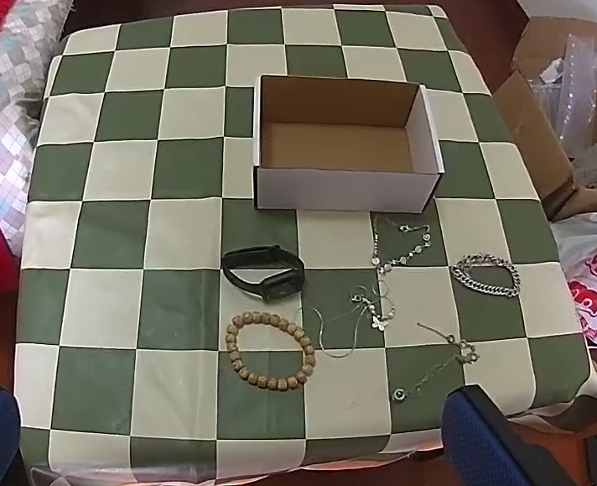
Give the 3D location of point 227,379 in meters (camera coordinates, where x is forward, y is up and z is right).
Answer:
(0.430, -0.118, -0.059)

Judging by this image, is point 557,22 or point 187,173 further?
point 557,22

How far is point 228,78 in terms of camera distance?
594mm

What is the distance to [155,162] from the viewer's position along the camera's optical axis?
0.529m

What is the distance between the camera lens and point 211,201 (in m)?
0.511

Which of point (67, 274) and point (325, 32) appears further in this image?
point (325, 32)

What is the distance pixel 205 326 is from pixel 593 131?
40.26 inches

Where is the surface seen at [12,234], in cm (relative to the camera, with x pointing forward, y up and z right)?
(59.4, 1.0, -37.0)

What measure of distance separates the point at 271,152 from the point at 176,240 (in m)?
0.141

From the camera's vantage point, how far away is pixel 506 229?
20.62 inches

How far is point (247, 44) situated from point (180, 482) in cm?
51.7

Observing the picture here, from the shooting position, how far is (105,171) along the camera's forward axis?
52.1 cm

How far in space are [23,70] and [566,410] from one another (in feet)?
2.588

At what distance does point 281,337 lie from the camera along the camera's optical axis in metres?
0.451

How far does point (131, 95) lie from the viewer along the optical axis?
1.880ft

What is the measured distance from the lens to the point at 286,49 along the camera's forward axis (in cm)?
62.4

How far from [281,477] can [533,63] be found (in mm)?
992

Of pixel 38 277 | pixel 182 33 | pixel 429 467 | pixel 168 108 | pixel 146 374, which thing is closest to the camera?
pixel 146 374

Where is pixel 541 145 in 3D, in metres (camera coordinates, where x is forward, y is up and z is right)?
(0.940, 0.190, 0.492)

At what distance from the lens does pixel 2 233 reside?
59.1 cm

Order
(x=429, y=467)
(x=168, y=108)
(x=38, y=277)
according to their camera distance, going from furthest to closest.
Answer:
(x=429, y=467), (x=168, y=108), (x=38, y=277)

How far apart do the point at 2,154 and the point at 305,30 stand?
16.50 inches
